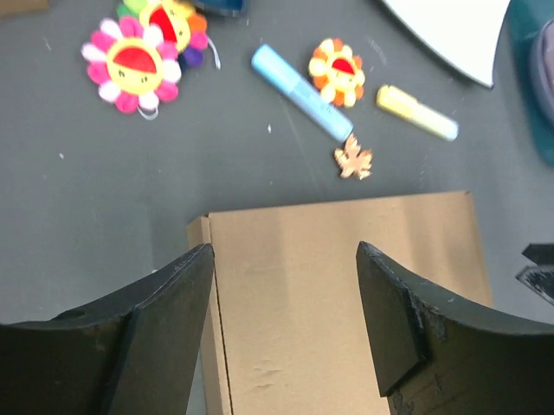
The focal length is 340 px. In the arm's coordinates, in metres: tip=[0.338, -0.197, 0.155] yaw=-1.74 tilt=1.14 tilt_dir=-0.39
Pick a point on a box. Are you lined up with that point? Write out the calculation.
Box: at (286, 343)
Where the gripper would land if lowered vertically: (231, 261)
Offset right in the picture ≈ 0.040 m
Offset up in the picture ≈ -0.053 m
Picture right, in the arm's axes = (cos(yaw), sin(yaw)) = (cos(-1.74), sin(-1.74)) = (-0.168, -0.986)
Picture up, in the arm's axes = (-sin(yaw), cos(yaw)) = (0.986, -0.168)
Move = offset right * picture right + offset up * picture up = 0.040 * (-0.168, -0.986) + (-0.053) * (0.986, -0.168) = (-0.059, -0.031) m
New position = tip + move = (0.338, -0.197) + (-0.059, -0.031) = (0.279, -0.228) m
Length of the move = sqrt((-0.059)^2 + (-0.031)^2) = 0.067 m
Lined up (within 0.02 m)? 0.067 >= 0.02, so no
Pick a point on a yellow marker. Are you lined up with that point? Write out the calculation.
Yellow marker: at (393, 99)
Where the gripper would land if lowered vertically: (231, 261)
Offset right in the picture ≈ 0.187 m
Offset up in the picture ≈ 0.182 m
Picture right, in the arm's axes = (cos(yaw), sin(yaw)) = (cos(-1.74), sin(-1.74)) = (-0.168, -0.986)
Picture up, in the arm's axes = (-sin(yaw), cos(yaw)) = (0.986, -0.168)
Move = offset right * picture right + offset up * picture up = 0.187 * (-0.168, -0.986) + 0.182 * (0.986, -0.168) = (0.148, -0.215) m
New position = tip + move = (0.338, -0.197) + (0.148, -0.215) = (0.486, -0.412) m
Length of the move = sqrt(0.148^2 + (-0.215)^2) = 0.261 m
Lined up (within 0.02 m)? 0.261 >= 0.02, so no
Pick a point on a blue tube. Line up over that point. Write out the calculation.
Blue tube: at (268, 64)
Where the gripper would land if lowered vertically: (231, 261)
Offset right in the picture ≈ 0.038 m
Offset up in the picture ≈ 0.181 m
Picture right, in the arm's axes = (cos(yaw), sin(yaw)) = (cos(-1.74), sin(-1.74)) = (-0.168, -0.986)
Picture up, in the arm's axes = (-sin(yaw), cos(yaw)) = (0.986, -0.168)
Move = offset right * picture right + offset up * picture up = 0.038 * (-0.168, -0.986) + 0.181 * (0.986, -0.168) = (0.172, -0.068) m
New position = tip + move = (0.338, -0.197) + (0.172, -0.068) = (0.510, -0.265) m
Length of the move = sqrt(0.172^2 + (-0.068)^2) = 0.185 m
Lined up to begin with (within 0.02 m)? 0.185 >= 0.02, so no
